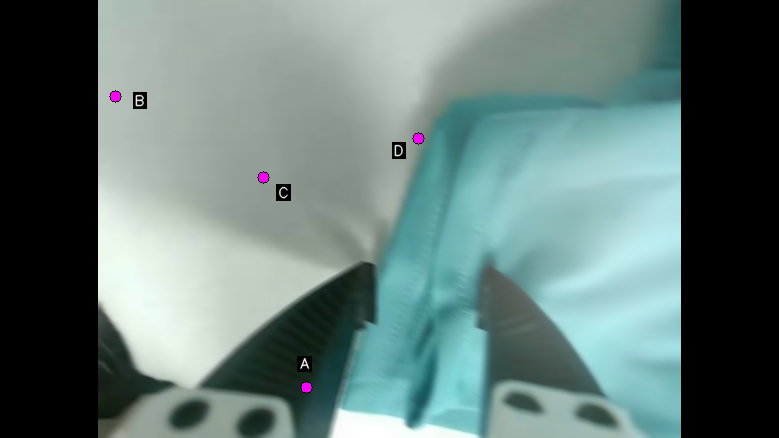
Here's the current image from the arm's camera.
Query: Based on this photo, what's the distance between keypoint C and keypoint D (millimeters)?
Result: The distance is about 41 millimetres.
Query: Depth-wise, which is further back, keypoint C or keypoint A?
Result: The farther one is keypoint C.
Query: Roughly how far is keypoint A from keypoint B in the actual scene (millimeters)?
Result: That's roughly 79 millimetres.
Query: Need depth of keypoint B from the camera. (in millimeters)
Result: The depth is 96 millimetres.
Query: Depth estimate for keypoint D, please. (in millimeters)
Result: It's 97 millimetres away.
